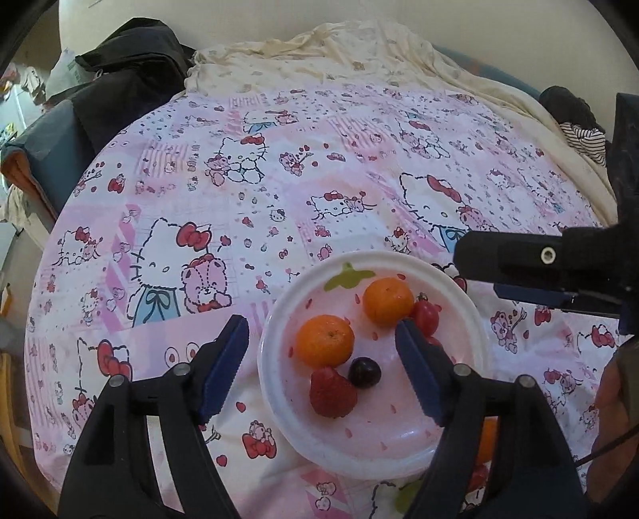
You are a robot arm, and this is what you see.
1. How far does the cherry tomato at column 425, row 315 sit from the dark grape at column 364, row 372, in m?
0.072 metres
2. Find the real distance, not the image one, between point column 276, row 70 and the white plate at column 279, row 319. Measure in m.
0.949 metres
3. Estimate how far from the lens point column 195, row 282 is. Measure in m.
0.199 metres
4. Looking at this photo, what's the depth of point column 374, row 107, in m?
0.467 metres
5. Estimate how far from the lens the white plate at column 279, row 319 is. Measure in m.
0.188 metres
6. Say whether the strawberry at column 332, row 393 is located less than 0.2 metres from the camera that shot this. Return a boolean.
True
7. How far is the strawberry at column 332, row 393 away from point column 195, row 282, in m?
0.147 metres
